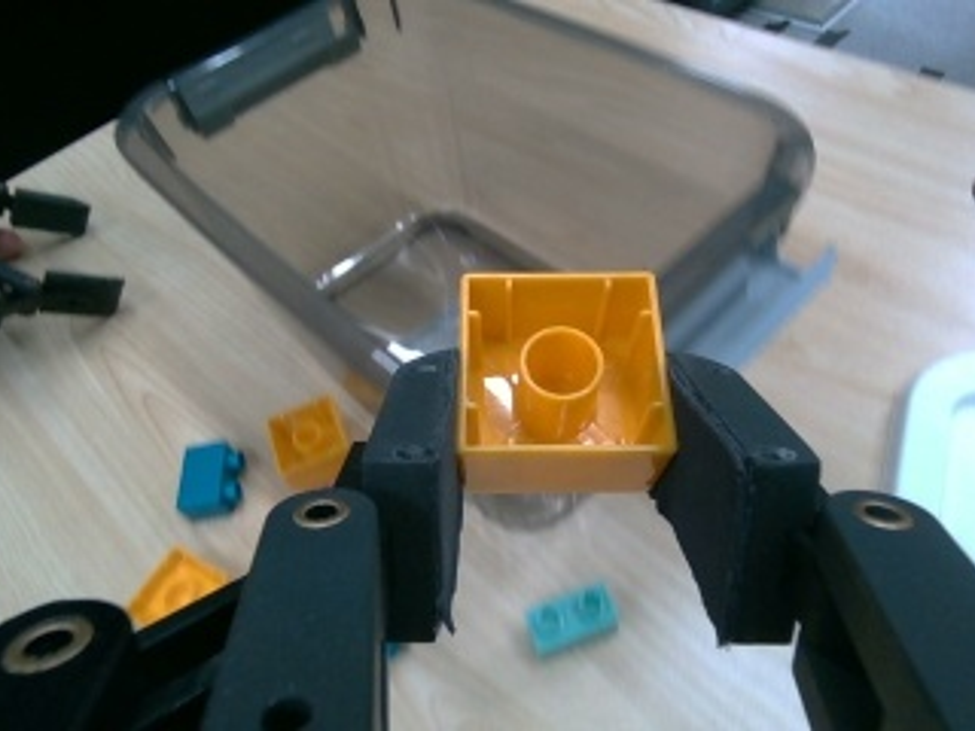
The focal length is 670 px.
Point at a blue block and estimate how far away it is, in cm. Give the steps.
Position in the image: (574, 616)
Opposite edges: (532, 633), (613, 604)
Span in the image = √((613 − 532)² + (633 − 604)²) = 86 px
Actual span ≈ 3.0 cm
Depth = focal length × actual span / span in the image = 670 × 3.0 / 86 = 23.4 cm
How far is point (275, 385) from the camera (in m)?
0.338
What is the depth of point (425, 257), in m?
0.380
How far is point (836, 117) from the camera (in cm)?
41.5
